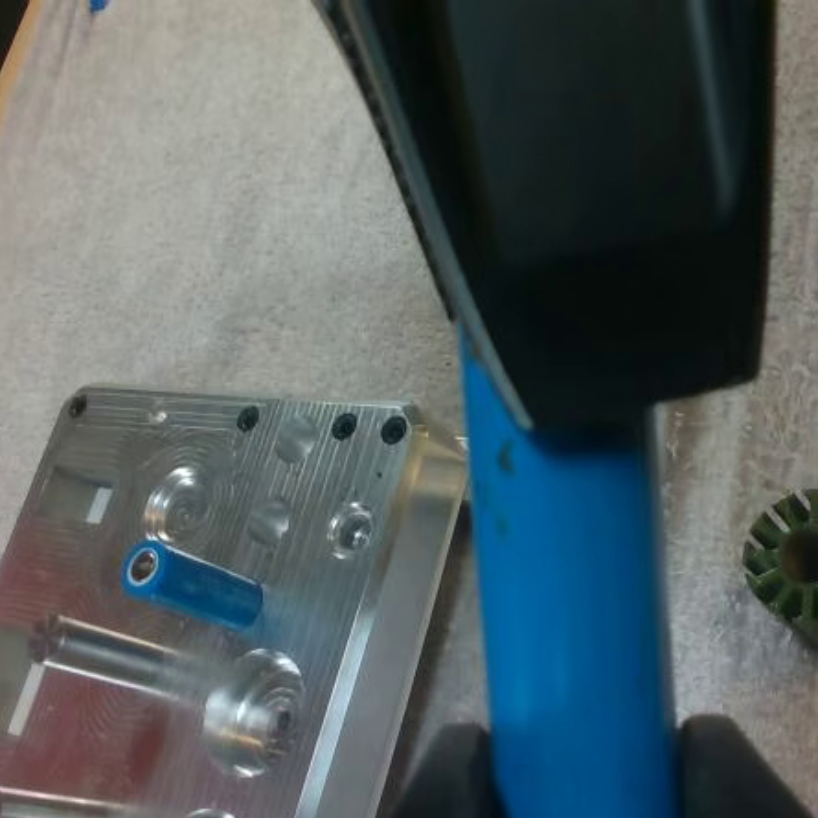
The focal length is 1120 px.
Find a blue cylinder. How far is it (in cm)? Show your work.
Position in the image: (159, 574)
Edge pixels: (126, 563), (260, 606)
Apparent span = sqrt((260 - 126)**2 + (606 - 563)**2) = 141 px
Actual span ~ 4.5 cm
Distance = focal length * actual span / apparent span = 1120 * 4.5 / 141 = 35.7 cm
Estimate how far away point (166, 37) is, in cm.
60.7
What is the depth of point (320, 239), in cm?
49.5
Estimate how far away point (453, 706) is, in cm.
38.0
